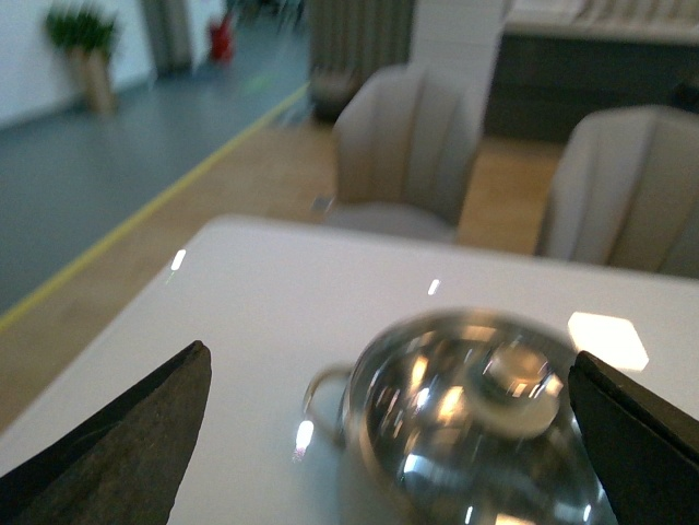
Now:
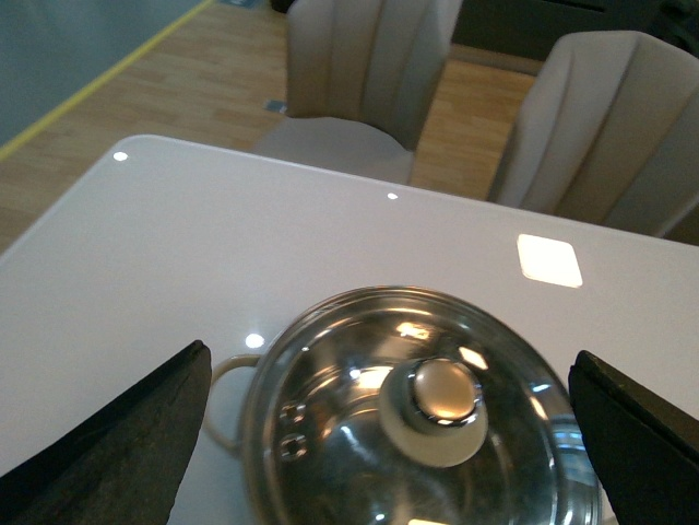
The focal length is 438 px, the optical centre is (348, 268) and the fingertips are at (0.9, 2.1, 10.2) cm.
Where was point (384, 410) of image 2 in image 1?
[470, 390]
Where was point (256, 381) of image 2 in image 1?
[351, 381]
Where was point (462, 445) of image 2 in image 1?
[537, 414]
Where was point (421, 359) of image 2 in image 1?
[493, 348]
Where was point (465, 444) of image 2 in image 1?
[540, 413]
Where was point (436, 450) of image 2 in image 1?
[516, 418]
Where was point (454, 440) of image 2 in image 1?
[530, 408]
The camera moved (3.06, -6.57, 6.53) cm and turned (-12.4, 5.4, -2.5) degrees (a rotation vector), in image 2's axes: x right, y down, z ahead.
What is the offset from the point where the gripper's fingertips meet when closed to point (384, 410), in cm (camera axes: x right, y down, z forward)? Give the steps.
Match in image 1: (470, 390)
Lens distortion: small
Without the rotation = (470, 390) rotated by (12.4, -5.4, 2.5) degrees = (420, 295)
Parallax in y = 295 - 410 = -115 px
Pixels from centre = 295 - 268 = 27 px
Depth = (focal length * move down - pixels from centre * move ahead) / parallax = (438 * (-6.57) - 27 * 6.53) / (-115) = (-2877.66 - 176.31) / (-115) = -3053.97 / (-115) = 26.6 cm
Right of the camera = (x - centre x) * depth / focal length = (384 - 348) * 26.6 / 438 = 2.2 cm
Down from the camera = (y - centre y) * depth / focal length = (410 - 268) * 26.6 / 438 = 8.6 cm
From the fingertips = (right, down, depth) - fingertips = (2.2, 8.6, 26.6) - (0.9, 2.1, 10.2) = (1.3, 6.5, 16.4) cm
Would the fingertips close on that exact spot? no
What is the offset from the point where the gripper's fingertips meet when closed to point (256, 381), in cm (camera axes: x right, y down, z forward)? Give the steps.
Match in image 1: (351, 381)
Lens distortion: small
Without the rotation = (351, 381) rotated by (12.4, -5.4, 2.5) degrees = (307, 283)
Parallax in y = 283 - 381 = -98 px
Pixels from centre = 283 - 268 = 15 px
Depth = (focal length * move down - pixels from centre * move ahead) / parallax = (438 * (-6.57) - 15 * 6.53) / (-98) = (-2877.66 - 97.95) / (-98) = -2975.61 / (-98) = 30.4 cm
Right of the camera = (x - centre x) * depth / focal length = (256 - 348) * 30.4 / 438 = -6.4 cm
Down from the camera = (y - centre y) * depth / focal length = (381 - 268) * 30.4 / 438 = 7.8 cm
From the fingertips = (right, down, depth) - fingertips = (-6.4, 7.8, 30.4) - (0.9, 2.1, 10.2) = (-7.3, 5.7, 20.2) cm
Would the fingertips close on that exact spot? no
